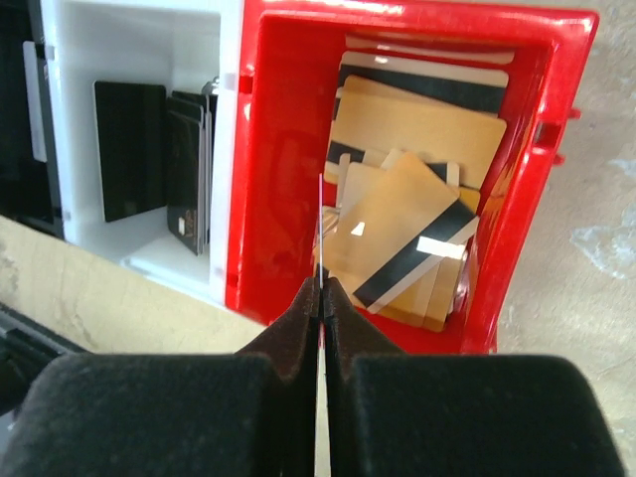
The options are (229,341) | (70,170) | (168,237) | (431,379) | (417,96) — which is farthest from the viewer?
(229,341)

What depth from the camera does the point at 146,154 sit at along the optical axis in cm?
25.7

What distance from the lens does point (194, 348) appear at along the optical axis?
336 mm

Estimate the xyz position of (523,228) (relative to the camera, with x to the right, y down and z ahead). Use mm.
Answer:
(67, -5, 130)

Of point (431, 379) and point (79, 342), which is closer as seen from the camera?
point (431, 379)

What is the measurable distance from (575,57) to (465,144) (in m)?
0.078

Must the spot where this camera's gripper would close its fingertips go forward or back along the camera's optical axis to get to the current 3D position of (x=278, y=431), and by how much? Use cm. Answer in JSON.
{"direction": "back", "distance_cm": 10.1}

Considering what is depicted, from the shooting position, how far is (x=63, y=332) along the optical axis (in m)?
0.421

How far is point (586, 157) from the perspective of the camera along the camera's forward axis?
182 mm

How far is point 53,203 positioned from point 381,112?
0.654ft

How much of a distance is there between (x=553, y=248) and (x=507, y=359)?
0.193 metres

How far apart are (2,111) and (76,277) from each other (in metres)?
0.163

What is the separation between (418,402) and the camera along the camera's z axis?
1.25 inches

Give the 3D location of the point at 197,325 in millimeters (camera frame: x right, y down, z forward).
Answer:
(-107, 68, 326)

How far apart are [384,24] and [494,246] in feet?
0.278

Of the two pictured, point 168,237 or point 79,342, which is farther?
point 79,342

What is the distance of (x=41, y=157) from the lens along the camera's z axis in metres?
0.306

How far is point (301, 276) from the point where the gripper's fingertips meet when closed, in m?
0.085

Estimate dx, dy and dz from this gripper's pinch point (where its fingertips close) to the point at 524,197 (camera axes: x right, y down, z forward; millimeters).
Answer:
(67, -31, -22)

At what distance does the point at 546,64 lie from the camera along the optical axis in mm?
116

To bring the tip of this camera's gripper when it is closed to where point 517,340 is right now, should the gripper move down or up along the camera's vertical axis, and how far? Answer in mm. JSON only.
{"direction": "down", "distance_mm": 39}

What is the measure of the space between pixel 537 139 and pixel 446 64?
0.088m

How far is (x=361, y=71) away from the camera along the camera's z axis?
0.667 feet

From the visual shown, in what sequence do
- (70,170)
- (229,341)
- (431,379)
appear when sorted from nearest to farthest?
1. (431,379)
2. (70,170)
3. (229,341)

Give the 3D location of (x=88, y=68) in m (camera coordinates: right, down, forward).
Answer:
(-0.128, -0.095, 0.209)

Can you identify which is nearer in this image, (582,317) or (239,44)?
(239,44)

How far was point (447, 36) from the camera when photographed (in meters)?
0.127
